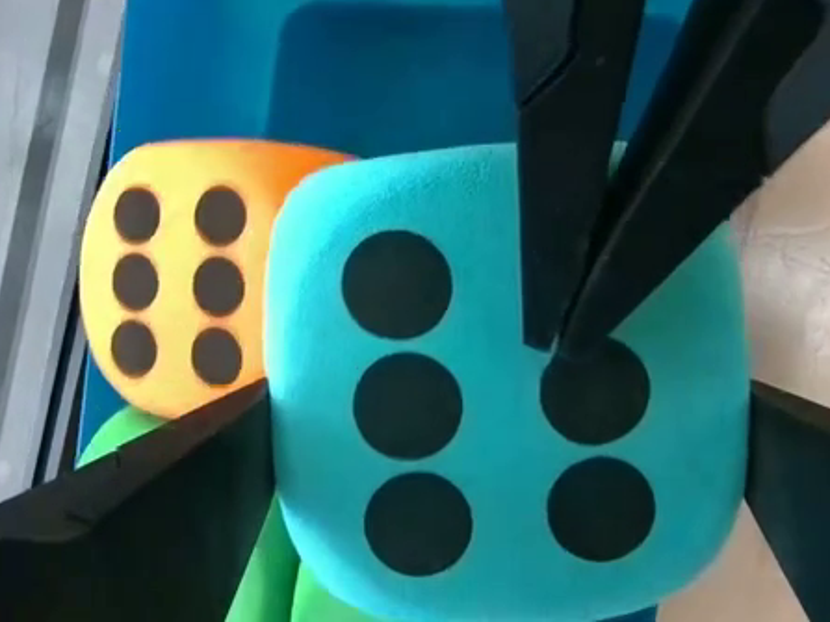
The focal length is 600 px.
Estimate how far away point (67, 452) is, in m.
0.268
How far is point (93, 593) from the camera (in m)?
0.057
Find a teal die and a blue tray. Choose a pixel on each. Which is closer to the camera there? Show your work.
Teal die: pixel (511, 481), depth ≈ 9.5 cm
Blue tray: pixel (325, 49), depth ≈ 24.2 cm
Comparison: 9.5 < 24.2
Closer: teal die
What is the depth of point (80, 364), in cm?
26.3
